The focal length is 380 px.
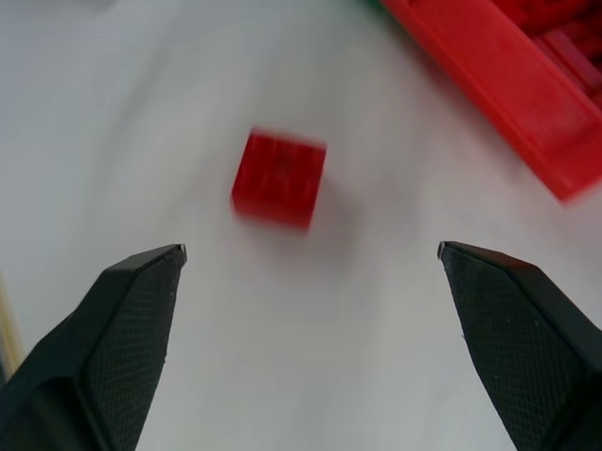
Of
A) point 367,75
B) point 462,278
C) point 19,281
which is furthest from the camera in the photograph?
point 367,75

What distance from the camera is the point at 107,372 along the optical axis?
0.199 ft

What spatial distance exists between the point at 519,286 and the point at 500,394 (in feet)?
0.076

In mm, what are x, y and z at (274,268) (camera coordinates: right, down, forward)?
(-11, 17, 150)

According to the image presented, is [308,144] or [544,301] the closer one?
[544,301]

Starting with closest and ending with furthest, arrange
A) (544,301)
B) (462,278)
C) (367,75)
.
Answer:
1. (544,301)
2. (462,278)
3. (367,75)

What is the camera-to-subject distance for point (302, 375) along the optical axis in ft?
0.446

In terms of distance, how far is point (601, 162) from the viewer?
13.6 centimetres

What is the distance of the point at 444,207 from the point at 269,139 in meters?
0.083

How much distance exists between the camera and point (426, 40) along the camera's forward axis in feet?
0.543

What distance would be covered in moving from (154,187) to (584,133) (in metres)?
0.171

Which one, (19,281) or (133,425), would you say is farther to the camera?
(19,281)

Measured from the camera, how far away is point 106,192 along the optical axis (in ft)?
0.521

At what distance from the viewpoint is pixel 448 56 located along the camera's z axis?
0.162m

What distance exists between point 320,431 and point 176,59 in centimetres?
18.0

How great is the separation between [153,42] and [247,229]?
0.114 meters

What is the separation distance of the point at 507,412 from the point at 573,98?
12.4 centimetres

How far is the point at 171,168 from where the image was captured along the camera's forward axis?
165 millimetres

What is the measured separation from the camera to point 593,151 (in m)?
0.137

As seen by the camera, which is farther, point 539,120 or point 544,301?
point 539,120

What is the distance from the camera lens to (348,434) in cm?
12.9

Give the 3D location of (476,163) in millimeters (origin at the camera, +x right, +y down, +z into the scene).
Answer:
(83, -29, 175)

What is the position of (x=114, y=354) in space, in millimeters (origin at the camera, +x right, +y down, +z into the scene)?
(-32, 22, 63)
